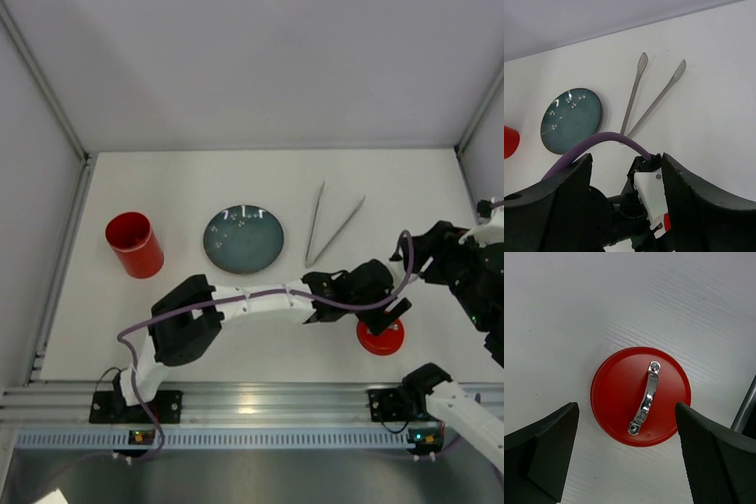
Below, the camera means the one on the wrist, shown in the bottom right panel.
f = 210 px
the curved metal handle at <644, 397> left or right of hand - right
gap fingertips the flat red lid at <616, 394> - 6.1 cm
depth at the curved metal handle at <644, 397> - 20.0 cm
